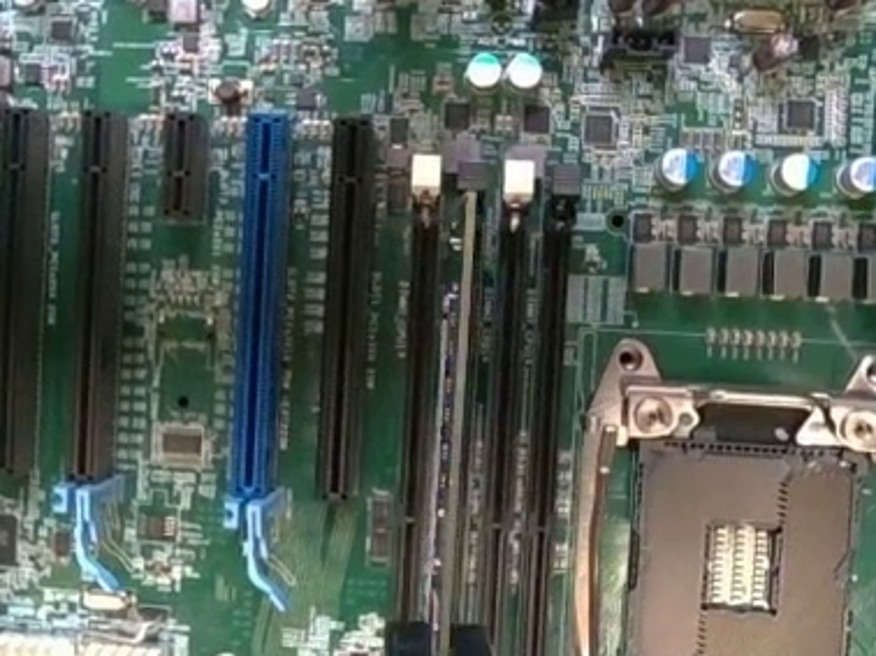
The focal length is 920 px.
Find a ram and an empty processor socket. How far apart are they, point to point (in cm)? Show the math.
Ram: at (453, 416), depth ≈ 21.6 cm
Empty processor socket: at (754, 550), depth ≈ 21.4 cm
Offset in the image plane ≈ 7.8 cm
Depth offset = 21.6 - 21.4 = 0.2 cm
Straight-line distance = √(offset in the image plane² + depth offset²) = √(7.8² + 0.2²) = 7.8 cm
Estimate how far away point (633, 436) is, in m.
0.215
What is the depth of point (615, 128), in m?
0.216
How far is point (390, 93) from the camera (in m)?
0.221
